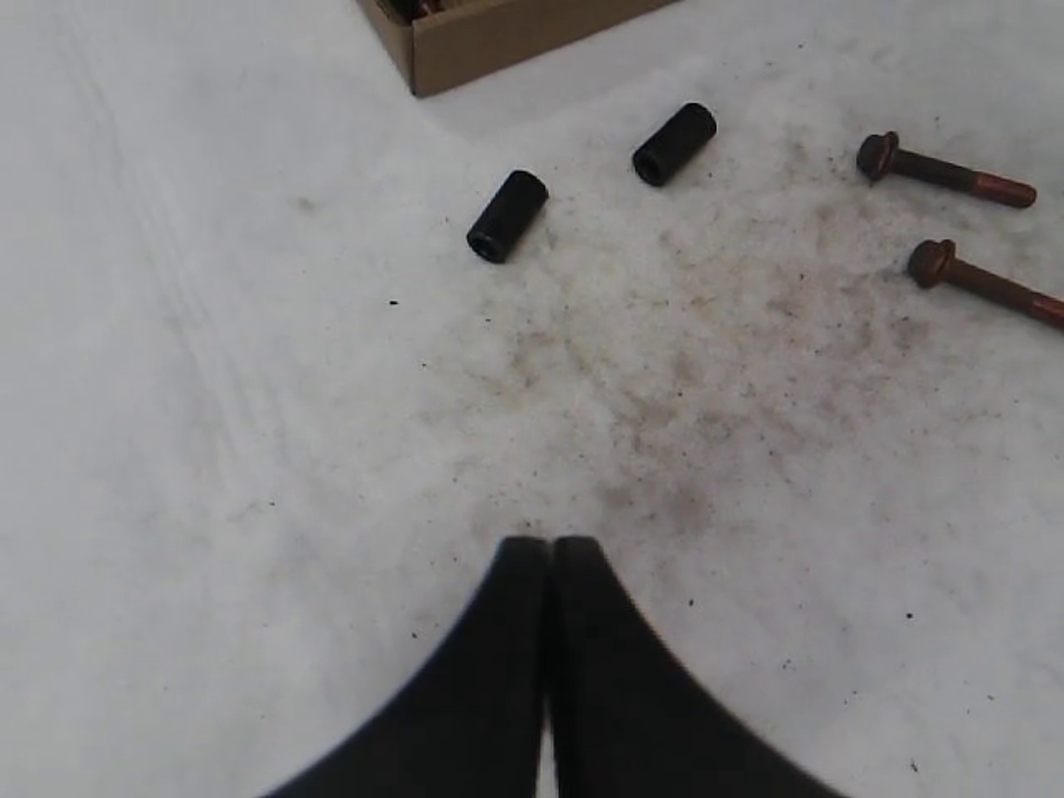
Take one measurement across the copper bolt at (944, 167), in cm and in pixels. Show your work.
Actual span ≈ 6.5 cm
Endpoints: (861, 153), (1011, 179)
Span in the image = √((1011 - 861)² + (179 - 153)²) = 152 px
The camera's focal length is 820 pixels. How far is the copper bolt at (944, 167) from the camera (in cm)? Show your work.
Depth = focal length × actual span / span in the image = 820 × 6.5 / 152 = 35.1 cm
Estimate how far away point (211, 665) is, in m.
0.26
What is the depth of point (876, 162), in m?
0.34
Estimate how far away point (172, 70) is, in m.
0.34
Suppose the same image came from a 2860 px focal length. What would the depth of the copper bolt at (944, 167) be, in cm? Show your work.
Depth = focal length × actual span / span in the image = 2860 × 6.5 / 152 = 122.3 cm
